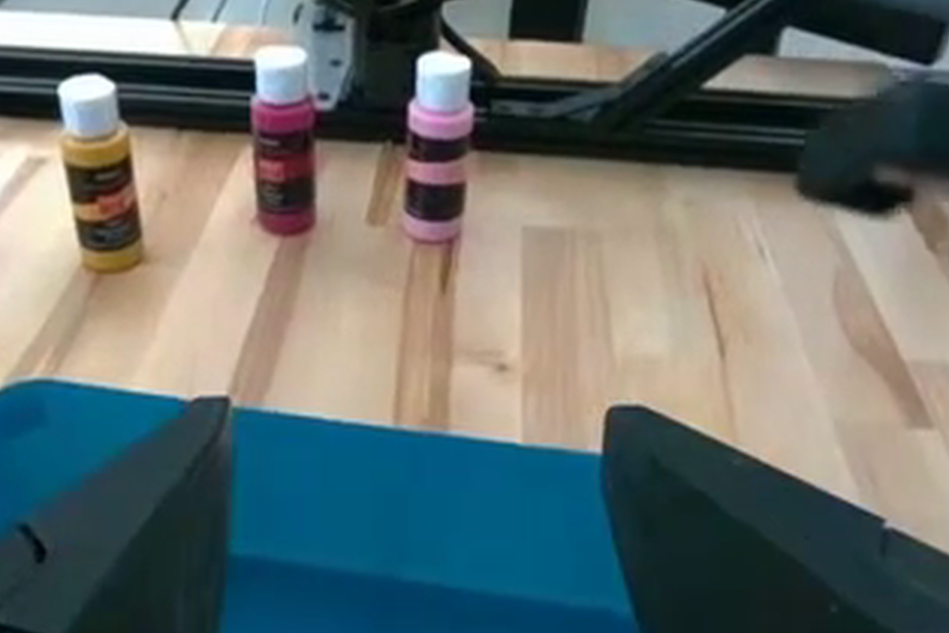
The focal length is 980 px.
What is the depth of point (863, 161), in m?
0.273
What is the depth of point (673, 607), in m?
0.088
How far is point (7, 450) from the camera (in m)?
0.341
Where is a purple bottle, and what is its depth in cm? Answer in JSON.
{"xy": [438, 110], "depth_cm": 49.2}
